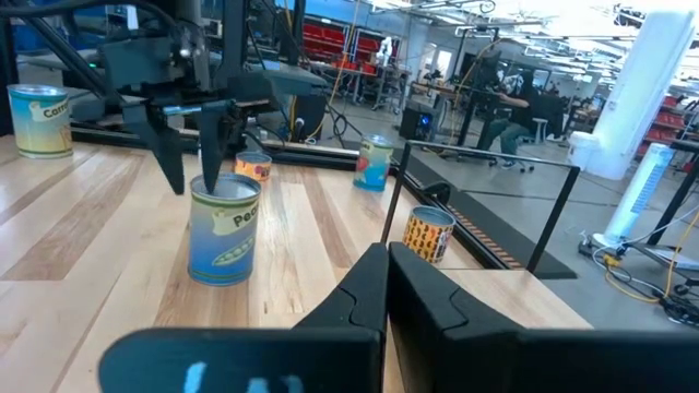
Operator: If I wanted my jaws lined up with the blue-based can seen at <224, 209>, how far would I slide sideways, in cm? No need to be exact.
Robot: 13 cm left.
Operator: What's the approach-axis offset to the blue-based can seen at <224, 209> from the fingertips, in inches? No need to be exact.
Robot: 8 in.
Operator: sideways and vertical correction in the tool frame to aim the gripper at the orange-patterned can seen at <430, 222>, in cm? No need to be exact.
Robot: 9 cm right / 14 cm down.
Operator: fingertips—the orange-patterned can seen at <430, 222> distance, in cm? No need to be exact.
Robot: 38 cm.
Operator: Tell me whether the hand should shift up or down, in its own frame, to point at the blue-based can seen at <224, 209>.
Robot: Down.
